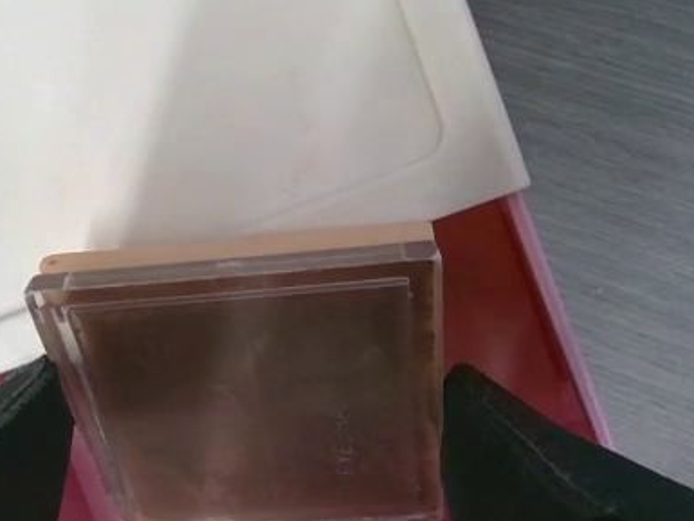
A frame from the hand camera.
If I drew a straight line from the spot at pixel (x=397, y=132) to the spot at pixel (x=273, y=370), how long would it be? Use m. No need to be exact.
approx. 0.05 metres
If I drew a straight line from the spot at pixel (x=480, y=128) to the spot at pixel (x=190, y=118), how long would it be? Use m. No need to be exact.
approx. 0.05 metres
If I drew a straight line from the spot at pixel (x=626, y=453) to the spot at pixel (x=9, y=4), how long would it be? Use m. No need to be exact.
approx. 0.32 metres
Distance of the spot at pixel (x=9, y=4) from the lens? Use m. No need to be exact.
approx. 0.14 metres
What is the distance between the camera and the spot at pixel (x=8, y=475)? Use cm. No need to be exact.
approx. 10 centimetres
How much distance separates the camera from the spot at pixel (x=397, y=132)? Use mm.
approx. 131 millimetres
